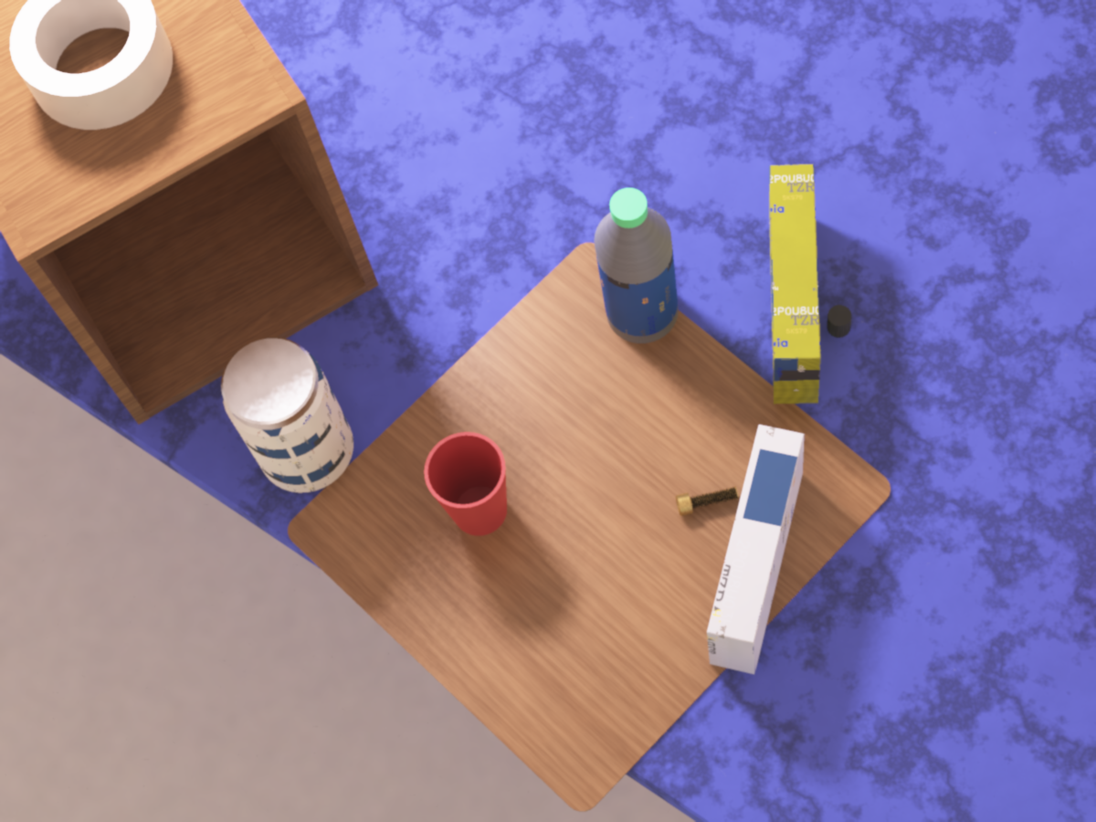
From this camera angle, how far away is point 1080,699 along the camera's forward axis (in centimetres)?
158.9

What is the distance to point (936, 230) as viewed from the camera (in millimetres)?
1773

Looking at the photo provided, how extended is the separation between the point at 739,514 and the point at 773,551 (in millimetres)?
41

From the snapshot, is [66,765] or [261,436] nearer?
[261,436]

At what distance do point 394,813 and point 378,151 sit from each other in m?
1.03

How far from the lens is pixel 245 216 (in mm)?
1841

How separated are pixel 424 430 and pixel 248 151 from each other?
342mm

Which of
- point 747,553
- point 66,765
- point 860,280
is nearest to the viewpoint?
point 747,553

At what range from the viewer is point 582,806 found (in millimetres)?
1593

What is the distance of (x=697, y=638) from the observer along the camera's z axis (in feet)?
5.38

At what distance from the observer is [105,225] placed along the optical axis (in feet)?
6.08

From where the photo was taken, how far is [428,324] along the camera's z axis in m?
1.79

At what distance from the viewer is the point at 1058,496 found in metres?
1.66

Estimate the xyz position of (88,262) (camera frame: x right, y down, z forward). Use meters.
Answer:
(-0.431, -0.139, 1.838)

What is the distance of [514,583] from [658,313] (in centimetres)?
26.6

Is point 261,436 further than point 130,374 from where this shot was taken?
No

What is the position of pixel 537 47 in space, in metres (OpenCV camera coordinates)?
(-0.010, -0.352, 1.898)
